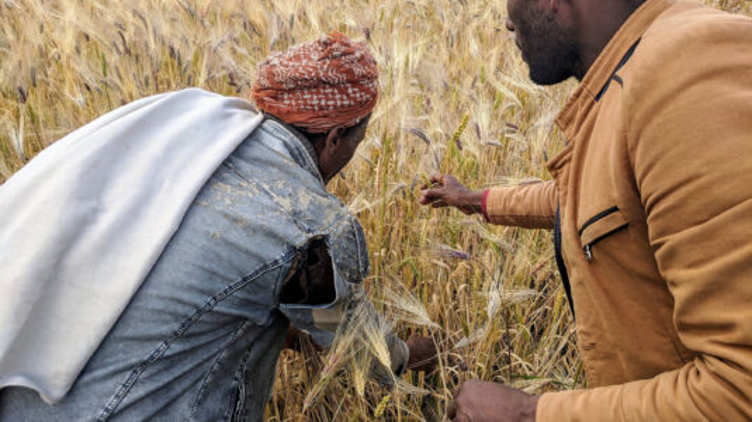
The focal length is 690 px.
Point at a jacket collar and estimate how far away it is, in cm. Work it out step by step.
Position in the image: (295, 144)
Edge pixels: (267, 114), (325, 184)
Apparent span = √((325 - 267)² + (184 - 114)²) = 91 px
Actual span ≈ 18.1 cm
Distance = focal length · actual span / apparent span = 690 · 18.1 / 91 = 137.2 cm
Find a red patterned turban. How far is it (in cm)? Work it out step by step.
Position in the image: (318, 85)
Edge pixels: (252, 92), (377, 76)
Apparent span = √((377 - 252)² + (92 - 76)²) = 126 px
Actual span ≈ 25.8 cm
Distance = focal length · actual span / apparent span = 690 · 25.8 / 126 = 141.3 cm
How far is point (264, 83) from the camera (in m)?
1.414
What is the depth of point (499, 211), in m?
1.537
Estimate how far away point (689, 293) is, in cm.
85.7
